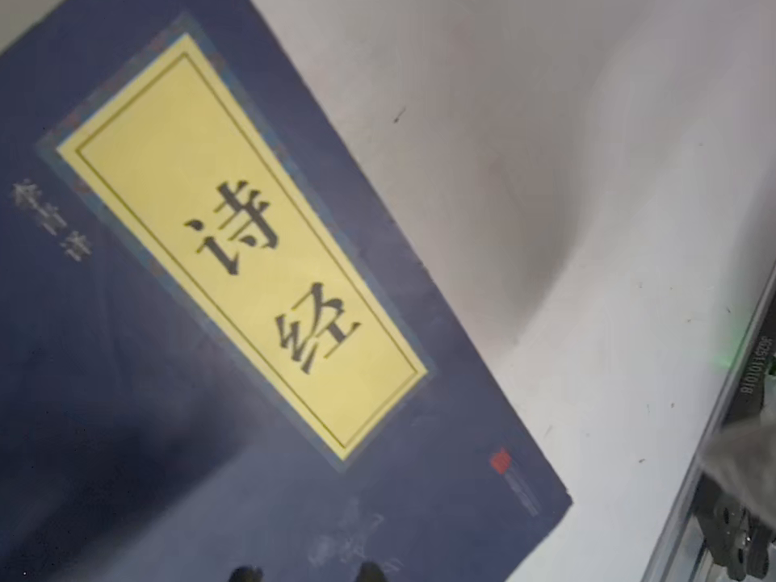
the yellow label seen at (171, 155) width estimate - 0.030 meters
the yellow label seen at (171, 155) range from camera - 0.103 meters
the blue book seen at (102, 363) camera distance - 0.107 meters
